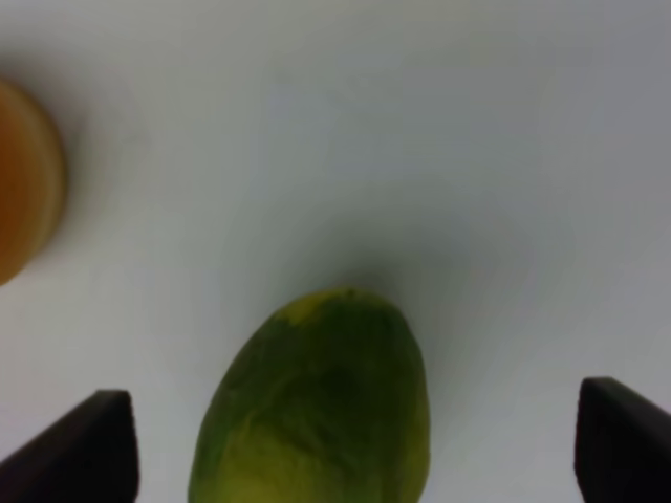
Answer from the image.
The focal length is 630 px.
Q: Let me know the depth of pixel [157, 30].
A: ~20 centimetres
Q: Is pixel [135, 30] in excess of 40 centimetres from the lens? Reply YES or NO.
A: NO
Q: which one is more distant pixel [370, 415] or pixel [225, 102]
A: Pixel [225, 102]
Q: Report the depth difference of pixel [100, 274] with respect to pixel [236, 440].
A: ~6 centimetres
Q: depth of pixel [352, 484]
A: ~14 centimetres
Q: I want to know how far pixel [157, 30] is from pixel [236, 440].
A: ~13 centimetres
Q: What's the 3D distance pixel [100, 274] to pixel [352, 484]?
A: ~11 centimetres
